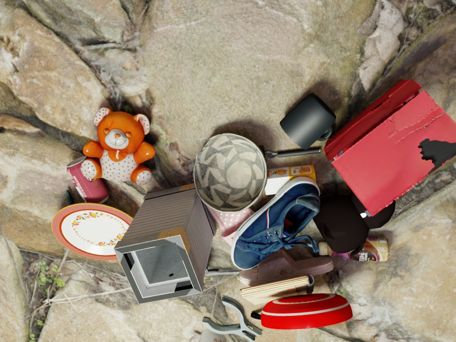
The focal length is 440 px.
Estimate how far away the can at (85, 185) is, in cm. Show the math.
Edge pixels: (74, 159), (102, 203)
Physical span ≈ 12.4 cm
Apparent span = √((102 − 74)² + (203 − 159)²) = 52 px
Distance = focal length × physical span / apparent span = 440 × 12.4 / 52 = 104.9 cm
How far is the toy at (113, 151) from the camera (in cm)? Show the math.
Edge pixels: (118, 111), (118, 181)
Physical span ≈ 16.0 cm
Apparent span = 181 − 111 = 70 px
Distance = focal length × physical span / apparent span = 440 × 16.0 / 70 = 100.6 cm
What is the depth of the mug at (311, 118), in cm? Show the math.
Edge pixels: (327, 105), (292, 141)
Physical span ≈ 10.8 cm
Apparent span = √((327 − 292)² + (141 − 105)²) = 50 px
Distance = focal length × physical span / apparent span = 440 × 10.8 / 50 = 95.0 cm
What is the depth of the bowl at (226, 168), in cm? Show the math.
Edge pixels: (230, 133), (230, 212)
Physical span ≈ 18.0 cm
Apparent span = 212 − 133 = 79 px
Distance = focal length × physical span / apparent span = 440 × 18.0 / 79 = 100.3 cm
